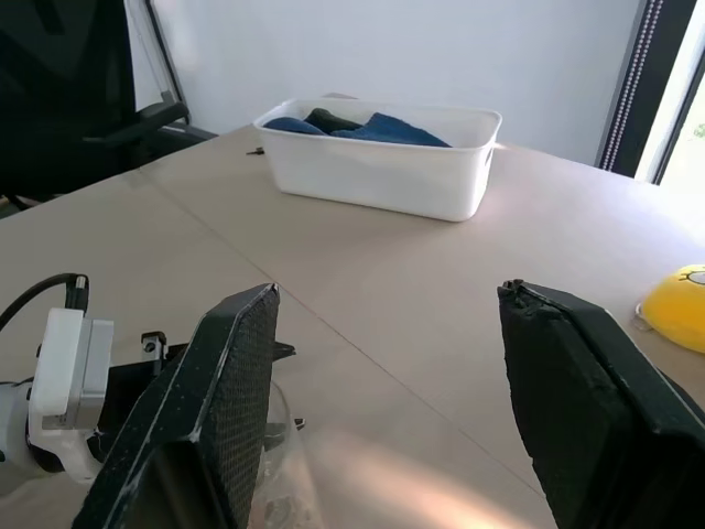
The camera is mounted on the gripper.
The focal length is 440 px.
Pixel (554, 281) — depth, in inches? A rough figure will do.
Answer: 15 in
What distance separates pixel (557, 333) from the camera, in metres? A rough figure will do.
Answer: 0.07 m
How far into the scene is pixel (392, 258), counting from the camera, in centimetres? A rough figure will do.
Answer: 43 cm
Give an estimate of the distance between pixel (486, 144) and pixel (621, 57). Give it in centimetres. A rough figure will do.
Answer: 38 cm
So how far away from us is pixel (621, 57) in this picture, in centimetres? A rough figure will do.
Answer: 61 cm
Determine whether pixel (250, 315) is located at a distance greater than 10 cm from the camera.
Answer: no
